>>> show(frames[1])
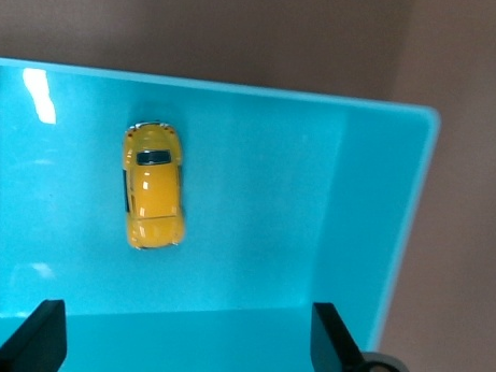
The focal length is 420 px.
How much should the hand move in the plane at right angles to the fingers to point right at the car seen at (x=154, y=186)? left 0.037 m, then up 0.024 m
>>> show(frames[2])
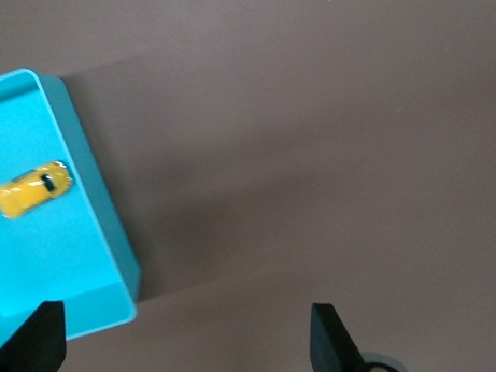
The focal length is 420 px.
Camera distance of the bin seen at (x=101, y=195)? ~0.536 m
